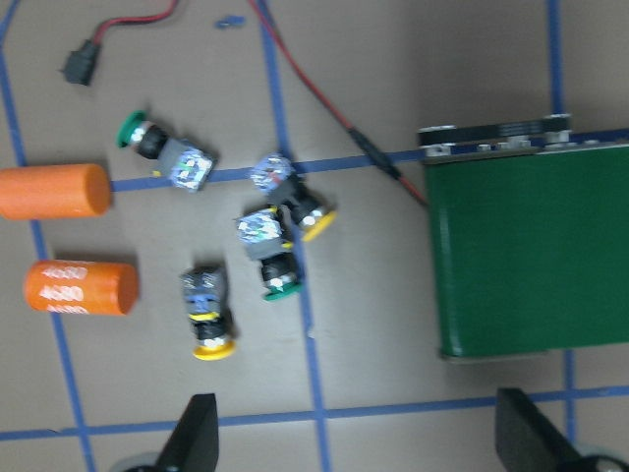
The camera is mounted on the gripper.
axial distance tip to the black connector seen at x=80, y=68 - 22.9 cm.
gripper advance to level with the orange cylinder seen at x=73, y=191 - 21.0 cm.
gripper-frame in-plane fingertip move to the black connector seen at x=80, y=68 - Left by 20.7 cm / up by 17.0 cm.
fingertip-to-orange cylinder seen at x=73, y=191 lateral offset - Left by 20.8 cm.
